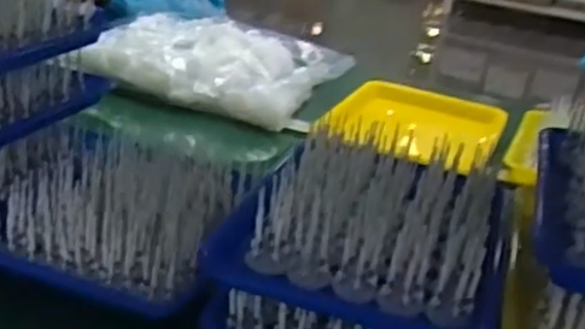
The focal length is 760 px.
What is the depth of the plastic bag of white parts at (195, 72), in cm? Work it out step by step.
Edge pixels: (70, 56), (353, 63)
Physical span: about 50.8 cm
Apparent span = sqrt((353 - 70)^2 + (63 - 56)^2) = 283 px
Distance from the camera = focal length * physical span / apparent span = 760 * 50.8 / 283 = 136.4 cm
